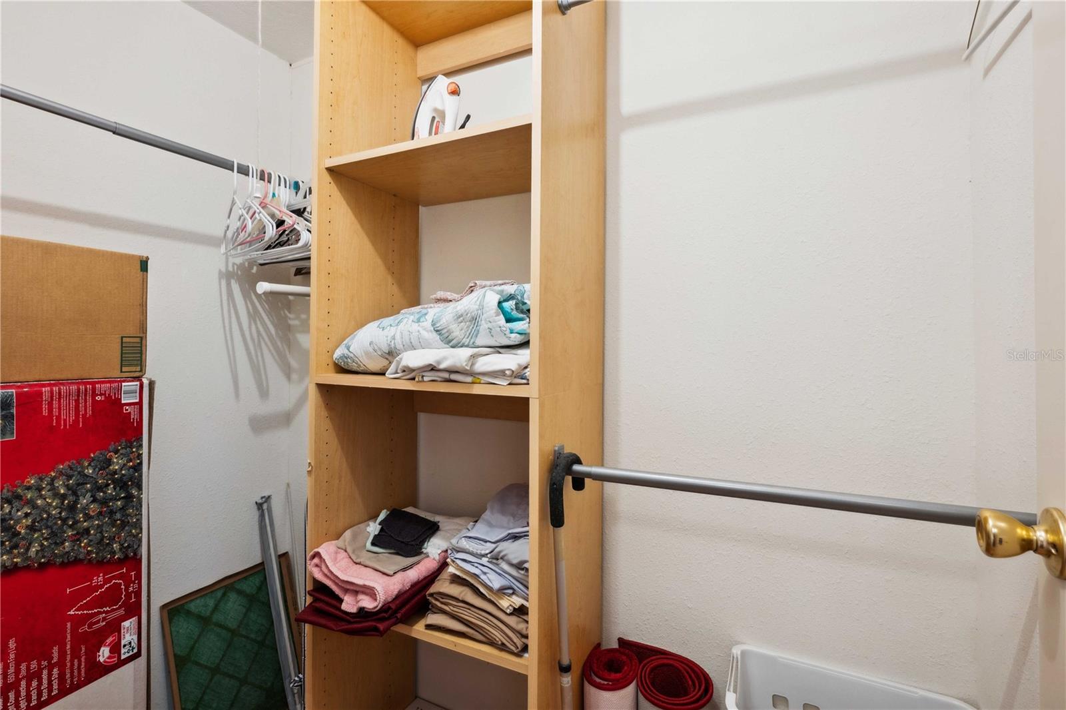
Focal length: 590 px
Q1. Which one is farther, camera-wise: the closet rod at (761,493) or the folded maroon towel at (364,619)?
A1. the folded maroon towel

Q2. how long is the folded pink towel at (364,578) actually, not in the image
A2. roughly 36cm

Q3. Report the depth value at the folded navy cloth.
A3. roughly 180cm

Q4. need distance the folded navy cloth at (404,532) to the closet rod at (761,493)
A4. roughly 105cm

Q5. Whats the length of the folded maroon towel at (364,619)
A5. roughly 35cm

